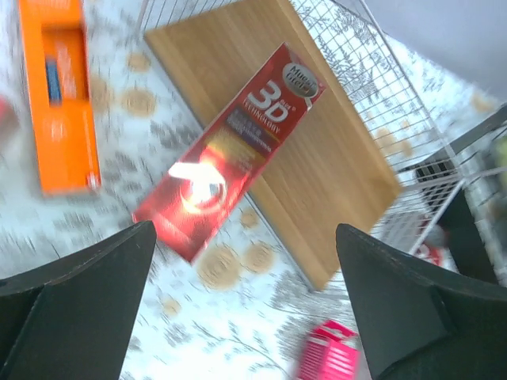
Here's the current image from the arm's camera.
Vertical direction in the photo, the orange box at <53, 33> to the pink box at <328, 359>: down.
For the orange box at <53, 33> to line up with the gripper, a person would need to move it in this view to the right.
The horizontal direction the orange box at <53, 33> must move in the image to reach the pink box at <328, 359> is right.
